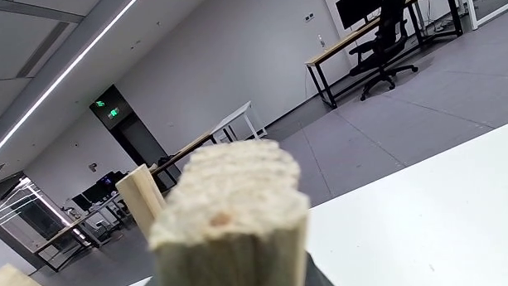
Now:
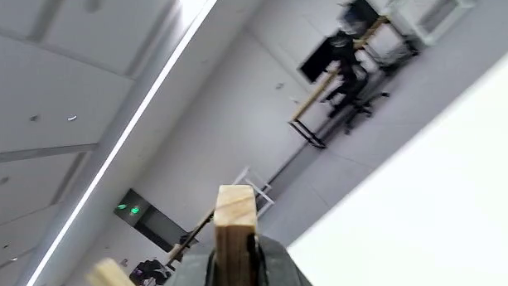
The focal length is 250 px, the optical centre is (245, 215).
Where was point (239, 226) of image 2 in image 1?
moved
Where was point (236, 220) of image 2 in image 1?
moved
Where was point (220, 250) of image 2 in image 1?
on the gripper
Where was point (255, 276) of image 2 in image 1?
on the gripper
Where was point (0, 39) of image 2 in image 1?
out of view
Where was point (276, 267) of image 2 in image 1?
on the gripper
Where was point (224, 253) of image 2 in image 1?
on the gripper
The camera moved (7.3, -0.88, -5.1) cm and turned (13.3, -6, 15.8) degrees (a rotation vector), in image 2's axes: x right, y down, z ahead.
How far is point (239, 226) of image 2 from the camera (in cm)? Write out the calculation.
In image 1: it moved, so can't triangulate
Estimated depth ≈ 7.7 cm
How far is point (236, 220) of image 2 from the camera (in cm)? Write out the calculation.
In image 1: it moved, so can't triangulate
Estimated depth ≈ 7.8 cm
